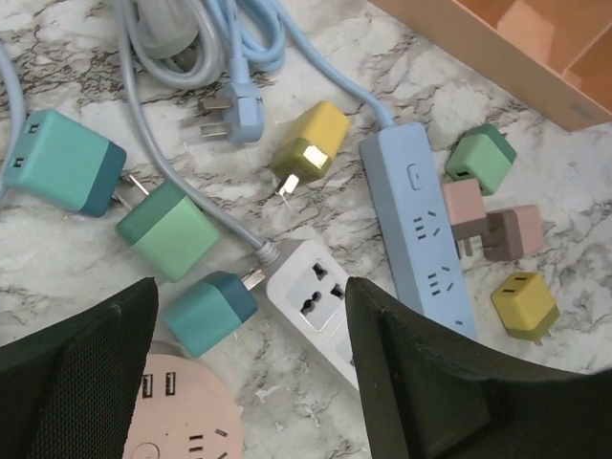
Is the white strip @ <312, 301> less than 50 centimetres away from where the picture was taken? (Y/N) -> Y
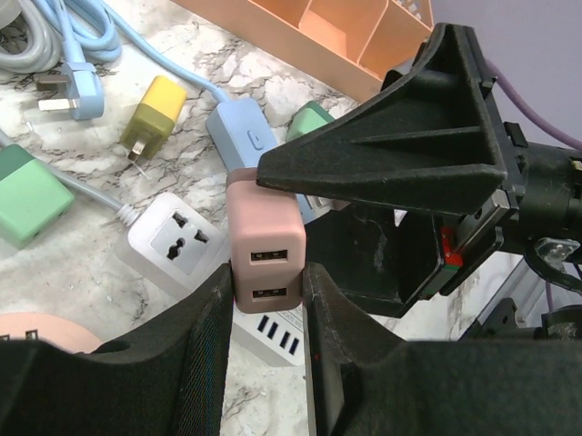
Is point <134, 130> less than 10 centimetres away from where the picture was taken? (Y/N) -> N
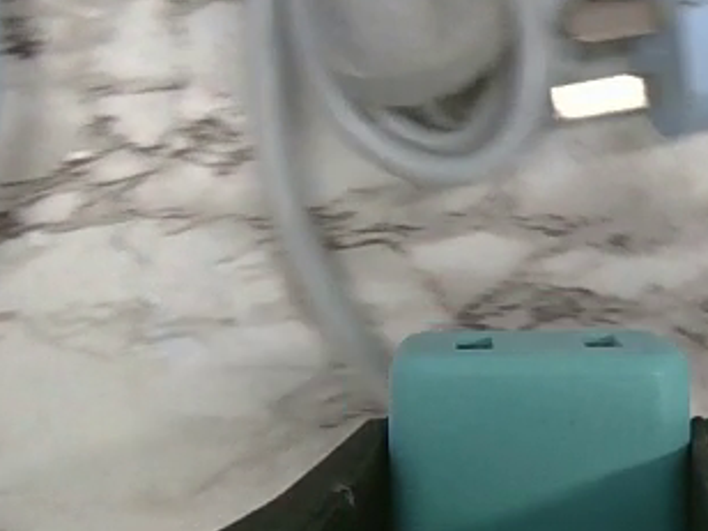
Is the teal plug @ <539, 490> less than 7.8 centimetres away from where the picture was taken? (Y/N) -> N
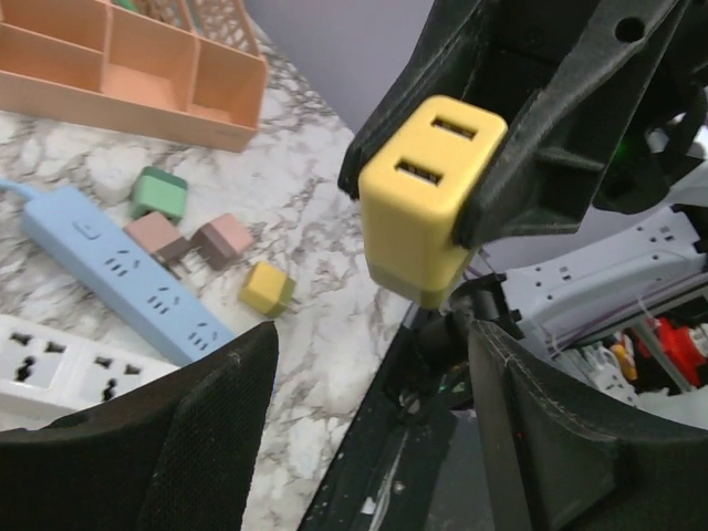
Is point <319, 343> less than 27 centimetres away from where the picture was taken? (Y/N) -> N
